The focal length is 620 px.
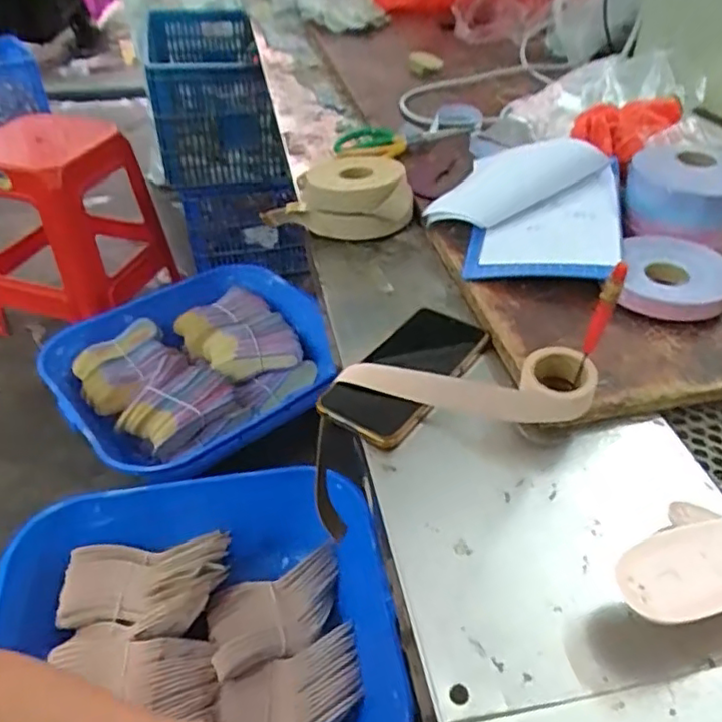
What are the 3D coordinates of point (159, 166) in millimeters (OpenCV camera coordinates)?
(-847, -817, 2626)

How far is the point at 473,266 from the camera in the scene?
23.67 inches

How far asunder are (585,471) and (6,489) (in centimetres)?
140.3

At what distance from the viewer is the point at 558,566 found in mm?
394

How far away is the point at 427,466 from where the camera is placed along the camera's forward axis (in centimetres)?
45.7

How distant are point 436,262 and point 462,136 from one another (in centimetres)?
26.2

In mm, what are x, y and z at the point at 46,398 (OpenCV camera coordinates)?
(-775, 93, 1537)

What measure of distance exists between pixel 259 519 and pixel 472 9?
1058mm

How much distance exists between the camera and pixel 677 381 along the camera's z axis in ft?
1.621

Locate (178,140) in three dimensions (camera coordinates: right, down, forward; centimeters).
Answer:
(-45.6, -55.1, 156.1)

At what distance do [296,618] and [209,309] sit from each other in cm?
81.5

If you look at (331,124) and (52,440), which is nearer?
(331,124)

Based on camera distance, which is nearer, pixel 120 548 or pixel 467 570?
pixel 467 570

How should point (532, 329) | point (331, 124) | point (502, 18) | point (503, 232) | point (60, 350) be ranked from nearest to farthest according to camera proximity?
point (532, 329) → point (503, 232) → point (331, 124) → point (502, 18) → point (60, 350)

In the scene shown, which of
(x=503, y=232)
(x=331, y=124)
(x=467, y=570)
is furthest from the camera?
(x=331, y=124)

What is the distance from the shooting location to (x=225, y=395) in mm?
1375

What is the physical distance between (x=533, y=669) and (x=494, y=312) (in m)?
0.303

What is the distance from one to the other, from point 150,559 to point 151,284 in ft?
3.275

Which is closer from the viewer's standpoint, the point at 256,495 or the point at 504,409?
the point at 504,409

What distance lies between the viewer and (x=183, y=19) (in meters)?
1.840

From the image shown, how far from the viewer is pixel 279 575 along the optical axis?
1.132 meters

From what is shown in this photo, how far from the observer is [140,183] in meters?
1.616

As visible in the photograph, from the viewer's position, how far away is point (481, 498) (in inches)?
17.00
